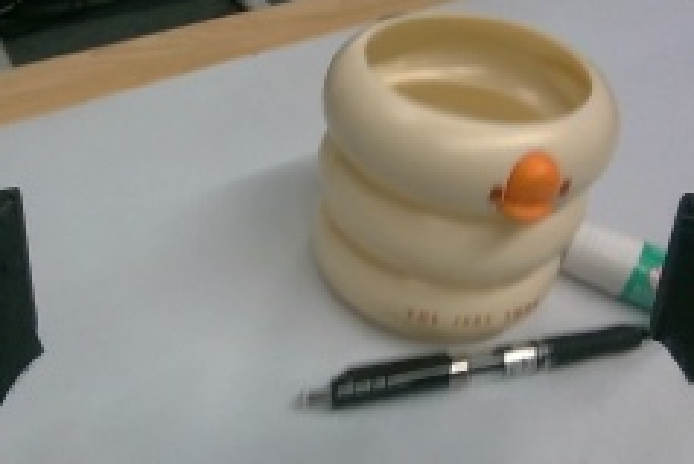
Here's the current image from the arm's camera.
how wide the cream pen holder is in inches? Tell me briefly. Looks like 3.5 inches.
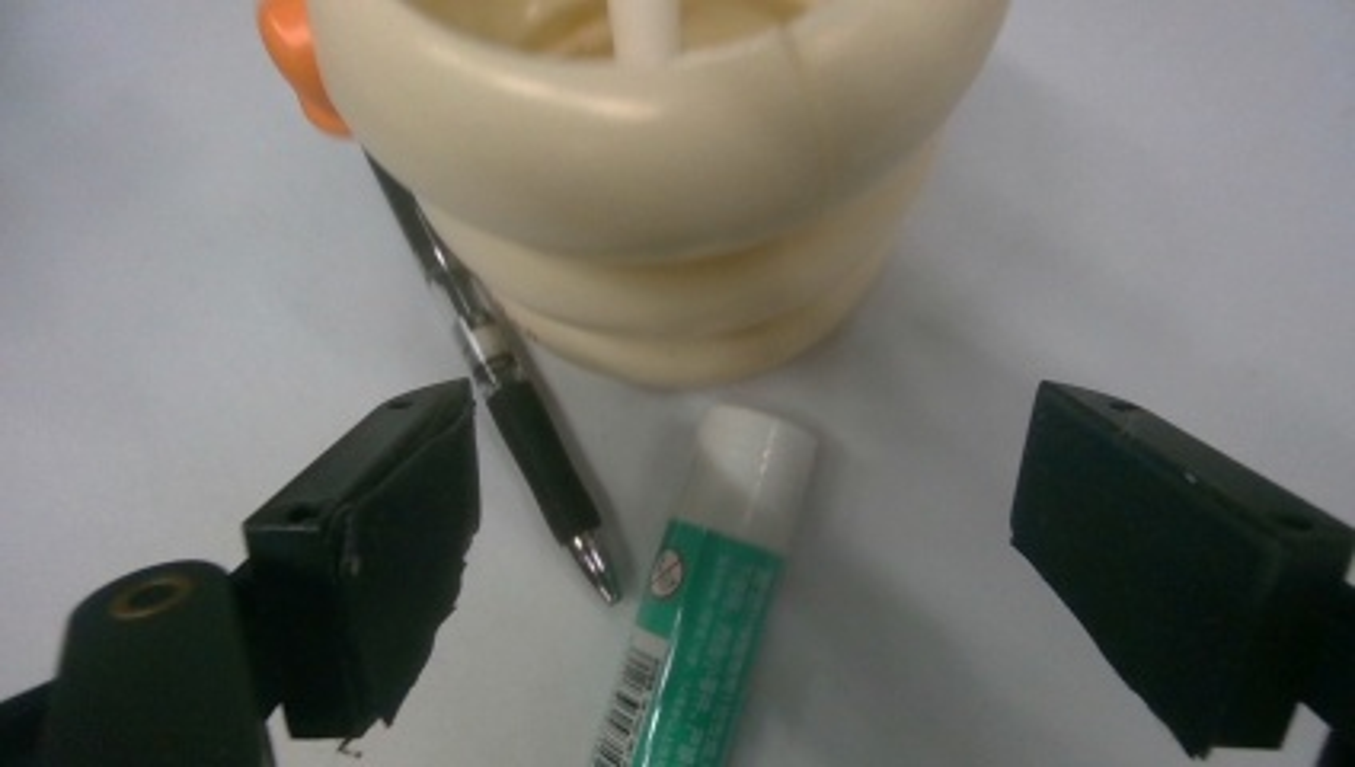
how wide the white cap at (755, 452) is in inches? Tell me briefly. Looks like 0.9 inches.
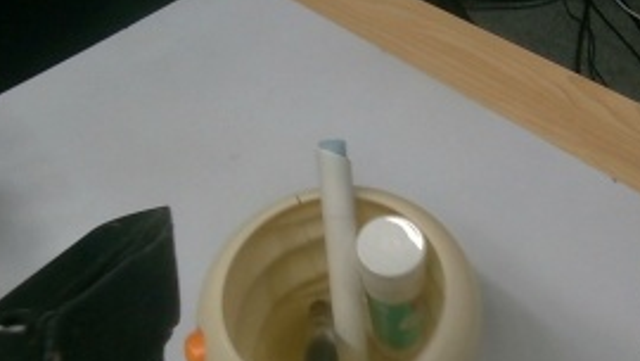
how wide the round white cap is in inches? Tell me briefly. Looks like 0.9 inches.
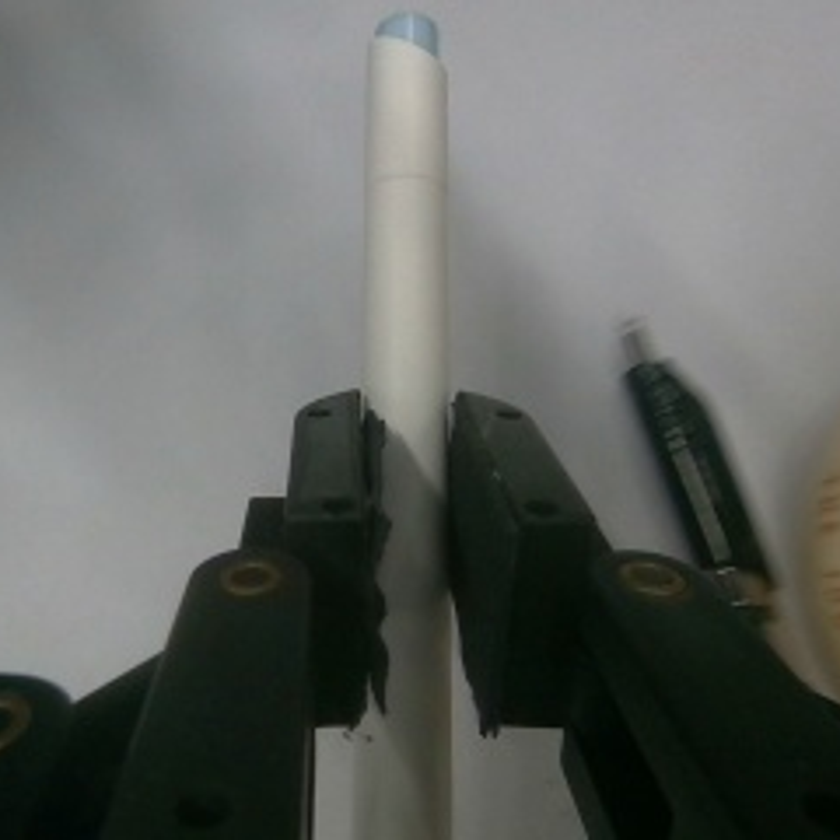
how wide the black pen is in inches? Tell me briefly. Looks like 0.5 inches.
